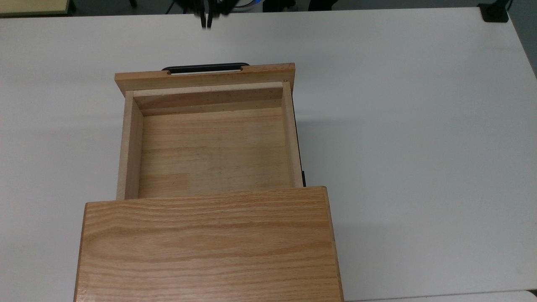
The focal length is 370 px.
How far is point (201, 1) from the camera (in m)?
0.636
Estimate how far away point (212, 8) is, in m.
0.642
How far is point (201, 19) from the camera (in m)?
0.677
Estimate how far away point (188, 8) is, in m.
0.650
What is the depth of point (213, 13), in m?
0.660
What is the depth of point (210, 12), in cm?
65.9
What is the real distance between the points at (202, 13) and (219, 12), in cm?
3.2
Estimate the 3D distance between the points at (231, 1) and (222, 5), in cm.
3.5
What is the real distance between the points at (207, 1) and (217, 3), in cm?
3.3
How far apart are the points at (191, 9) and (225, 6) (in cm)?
6.1
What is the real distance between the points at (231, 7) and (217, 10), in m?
0.031
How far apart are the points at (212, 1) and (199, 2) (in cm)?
2.4
